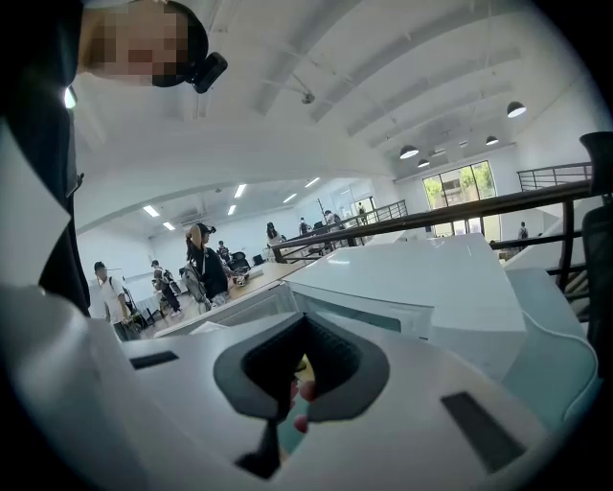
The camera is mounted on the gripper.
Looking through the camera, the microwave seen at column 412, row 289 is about 6.6 inches away.
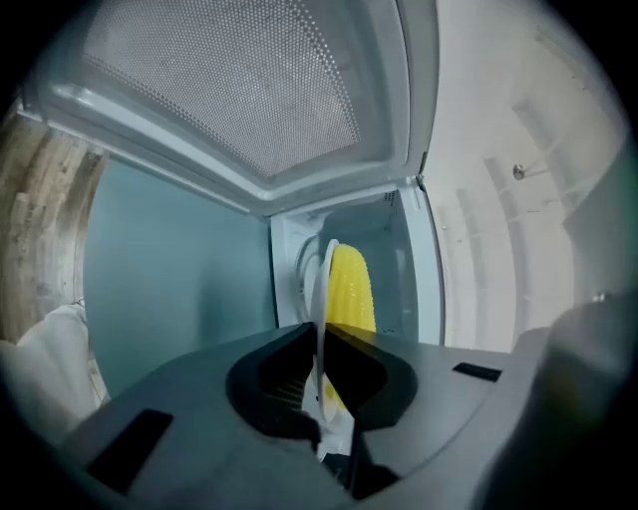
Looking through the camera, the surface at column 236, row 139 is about 4.2 inches away.
